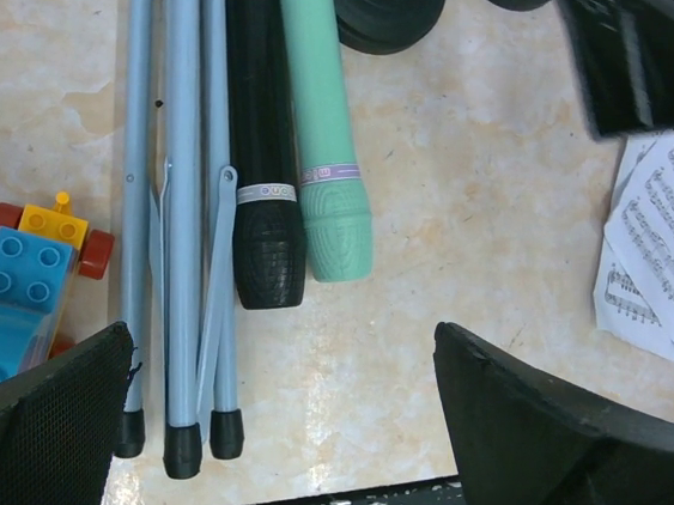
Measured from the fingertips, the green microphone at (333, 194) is 6.7 in away.
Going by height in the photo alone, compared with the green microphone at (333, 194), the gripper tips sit lower.
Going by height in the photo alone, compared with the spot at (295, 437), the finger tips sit higher.
